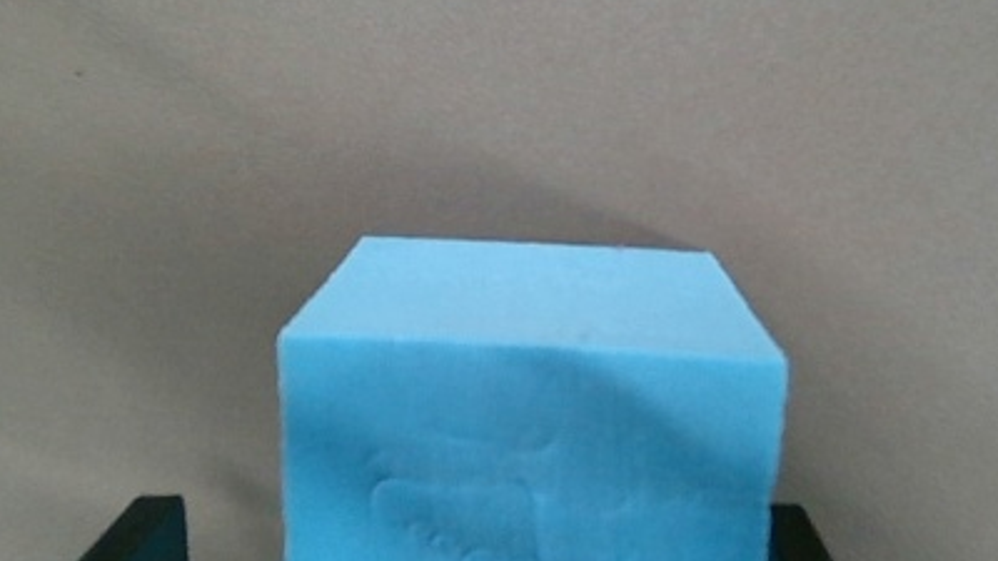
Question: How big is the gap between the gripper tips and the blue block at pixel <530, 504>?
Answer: roughly 5.5 cm

